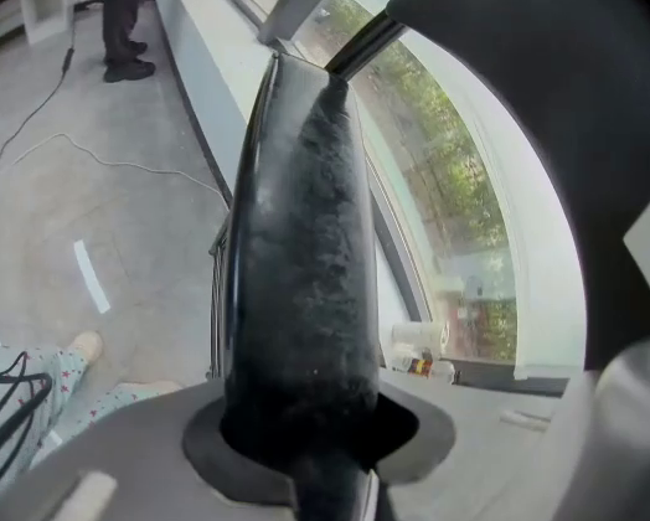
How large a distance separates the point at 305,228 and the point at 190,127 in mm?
1005

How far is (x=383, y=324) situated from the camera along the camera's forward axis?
598 millimetres

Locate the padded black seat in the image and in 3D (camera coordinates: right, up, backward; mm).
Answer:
(302, 264), at (-8, -2, -66)

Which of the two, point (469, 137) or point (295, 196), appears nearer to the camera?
point (295, 196)

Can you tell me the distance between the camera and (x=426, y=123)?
1.537 feet

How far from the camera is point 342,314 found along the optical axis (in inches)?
2.65

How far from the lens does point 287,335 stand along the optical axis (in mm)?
60

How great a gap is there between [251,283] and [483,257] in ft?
2.409

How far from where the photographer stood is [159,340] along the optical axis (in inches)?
18.21

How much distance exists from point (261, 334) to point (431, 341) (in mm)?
600

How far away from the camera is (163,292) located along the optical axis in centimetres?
50.5

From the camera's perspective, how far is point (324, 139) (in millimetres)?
79

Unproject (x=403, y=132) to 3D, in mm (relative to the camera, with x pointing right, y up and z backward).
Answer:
(258, 419, -528)

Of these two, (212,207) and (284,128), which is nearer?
(284,128)

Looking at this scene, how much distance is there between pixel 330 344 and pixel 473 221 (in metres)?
0.668

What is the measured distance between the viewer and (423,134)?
1.617 feet

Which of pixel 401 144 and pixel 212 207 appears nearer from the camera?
pixel 401 144

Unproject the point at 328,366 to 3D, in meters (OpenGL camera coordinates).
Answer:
(0.001, -0.039, -0.062)
